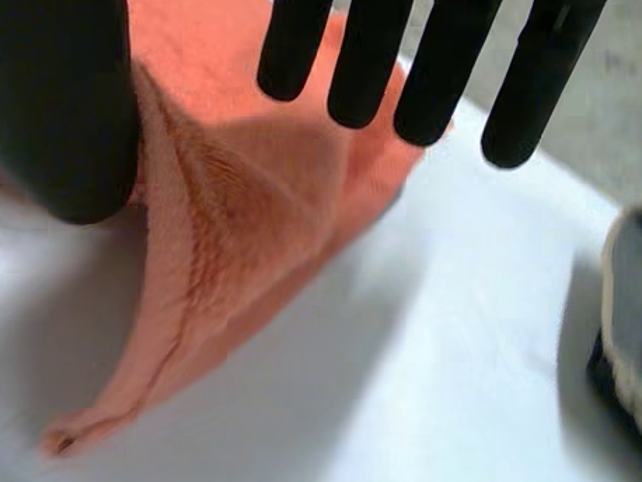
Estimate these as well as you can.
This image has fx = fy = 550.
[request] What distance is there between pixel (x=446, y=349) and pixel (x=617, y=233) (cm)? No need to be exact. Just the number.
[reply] 13
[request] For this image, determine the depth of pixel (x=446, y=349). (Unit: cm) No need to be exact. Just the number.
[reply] 21
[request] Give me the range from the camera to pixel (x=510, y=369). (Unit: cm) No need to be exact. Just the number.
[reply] 22
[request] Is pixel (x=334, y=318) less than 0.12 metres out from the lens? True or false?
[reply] false
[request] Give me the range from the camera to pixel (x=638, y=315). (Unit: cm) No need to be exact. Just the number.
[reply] 22
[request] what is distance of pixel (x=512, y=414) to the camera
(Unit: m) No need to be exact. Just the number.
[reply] 0.20
